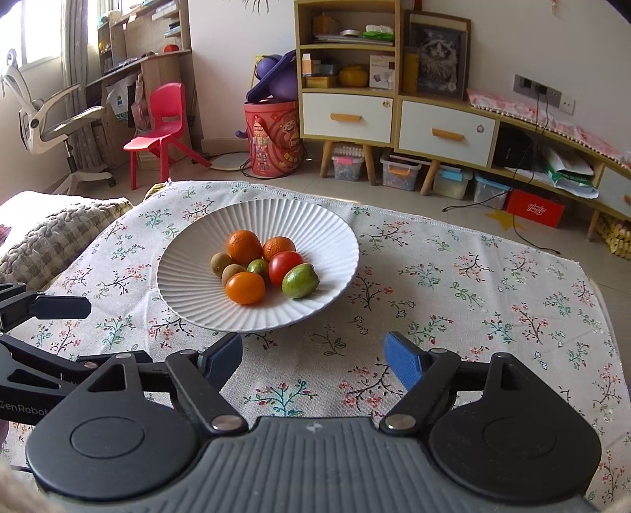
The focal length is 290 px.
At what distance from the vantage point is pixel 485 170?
0.94 metres

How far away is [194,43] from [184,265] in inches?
64.80

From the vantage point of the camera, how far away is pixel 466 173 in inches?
40.12

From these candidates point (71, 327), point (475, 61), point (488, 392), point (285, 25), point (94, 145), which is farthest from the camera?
point (94, 145)

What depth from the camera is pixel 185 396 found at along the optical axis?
0.06 meters

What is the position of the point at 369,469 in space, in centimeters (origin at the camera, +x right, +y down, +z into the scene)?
(1.0, 3.6, 4.3)

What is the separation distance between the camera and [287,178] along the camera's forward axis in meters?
1.27

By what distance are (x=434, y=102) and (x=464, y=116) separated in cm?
11.7

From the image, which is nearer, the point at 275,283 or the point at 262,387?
the point at 262,387

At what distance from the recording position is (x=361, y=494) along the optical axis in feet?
0.12

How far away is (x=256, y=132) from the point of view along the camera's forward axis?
1171 mm

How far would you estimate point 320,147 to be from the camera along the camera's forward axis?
1.27 m

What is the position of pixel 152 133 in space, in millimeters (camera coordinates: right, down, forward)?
(-847, -709, 1261)

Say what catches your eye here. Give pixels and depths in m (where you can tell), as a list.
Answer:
- knitted blanket [51,236]
- red tomato [284,266]: 0.271 m
- white ribbed plate [189,300]: 0.255 m
- floral tablecloth [473,315]: 0.272 m
- orange tomato [244,288]: 0.257 m

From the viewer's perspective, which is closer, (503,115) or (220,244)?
(220,244)

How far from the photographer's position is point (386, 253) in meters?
0.35

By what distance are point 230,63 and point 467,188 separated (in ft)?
4.38

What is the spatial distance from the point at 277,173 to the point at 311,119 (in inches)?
12.37
